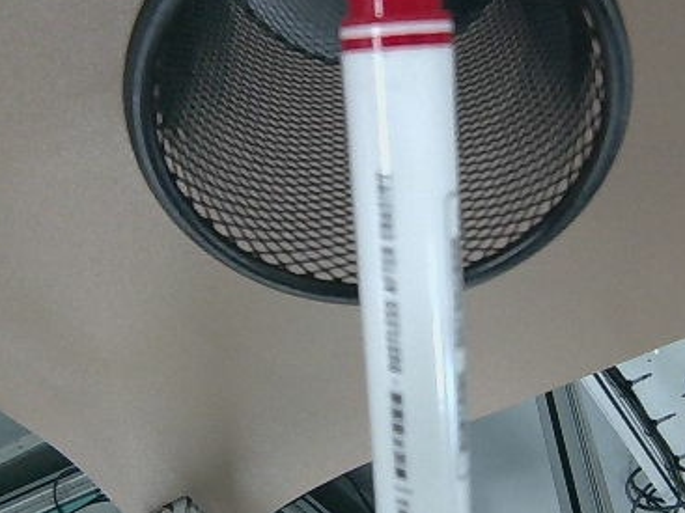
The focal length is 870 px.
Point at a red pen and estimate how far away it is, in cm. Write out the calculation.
Position in the image: (409, 329)
Endpoints: (365, 353), (461, 348)
Size in pixels = sqrt((461 - 365)**2 + (353 - 348)**2) = 96 px
Actual size ~ 1.3 cm
Depth = focal length * actual size / size in pixels = 870 * 1.3 / 96 = 11.8 cm
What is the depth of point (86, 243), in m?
0.311
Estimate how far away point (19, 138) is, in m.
0.281
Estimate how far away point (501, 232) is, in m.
0.189
